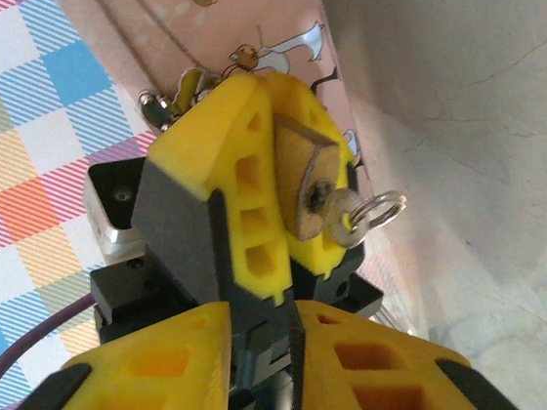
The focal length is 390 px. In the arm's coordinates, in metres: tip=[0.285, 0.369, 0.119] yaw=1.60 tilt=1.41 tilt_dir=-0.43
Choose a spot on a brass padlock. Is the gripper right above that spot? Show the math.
Brass padlock: pixel (298, 177)
Going straight down, the gripper lands: right of the picture
Offset right in the picture ≈ -0.029 m
Offset up in the picture ≈ -0.009 m
Picture right, in the arm's axes = (cos(yaw), sin(yaw)) = (cos(1.60), sin(1.60)) = (-0.029, 1.000)
Picture up, in the arm's axes = (-sin(yaw), cos(yaw)) = (-1.000, -0.029)
Move = offset right × picture right + offset up × picture up = -0.029 × (-0.029, 1.000) + (-0.009) × (-1.000, -0.029) = (0.010, -0.029) m
Target = tip + move = (0.285, 0.369) + (0.010, -0.029) = (0.295, 0.340) m
Distance to move = √(0.010² + (-0.029)²) = 0.031 m
Lined up (within 0.02 m)? 0.031 ≥ 0.02, so no
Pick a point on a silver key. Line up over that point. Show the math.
Silver key: pixel (346, 218)
Going straight down, the gripper lands: right of the picture
Offset right in the picture ≈ -0.013 m
Offset up in the picture ≈ -0.017 m
Picture right, in the arm's axes = (cos(yaw), sin(yaw)) = (cos(1.60), sin(1.60)) = (-0.029, 1.000)
Picture up, in the arm's axes = (-sin(yaw), cos(yaw)) = (-1.000, -0.029)
Move = offset right × picture right + offset up × picture up = -0.013 × (-0.029, 1.000) + (-0.017) × (-1.000, -0.029) = (0.017, -0.013) m
Target = tip + move = (0.285, 0.369) + (0.017, -0.013) = (0.302, 0.356) m
Distance to move = √(0.017² + (-0.013)²) = 0.021 m
Lined up already (within 0.02 m)? 0.021 ≥ 0.02, so no
